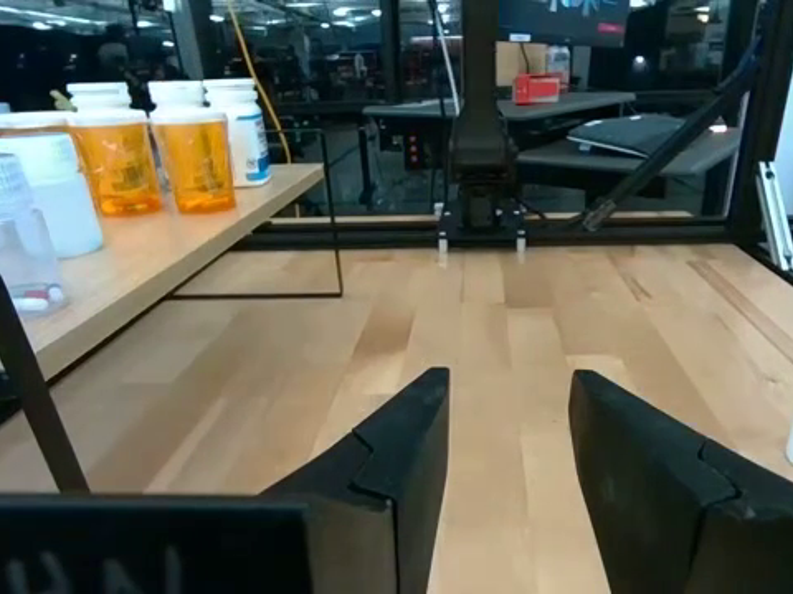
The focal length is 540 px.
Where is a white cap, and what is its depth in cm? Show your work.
Location: (47, 154)
Endpoints: (34, 134), (39, 183)
Size in pixels = √((39 − 34)² + (183 − 134)²) = 49 px
True size ≈ 2.4 cm
Distance from the camera = focal length × true size / size in pixels = 540 × 2.4 / 49 = 26.4 cm
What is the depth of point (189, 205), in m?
0.365
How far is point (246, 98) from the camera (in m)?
0.430
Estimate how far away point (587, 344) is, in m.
0.482
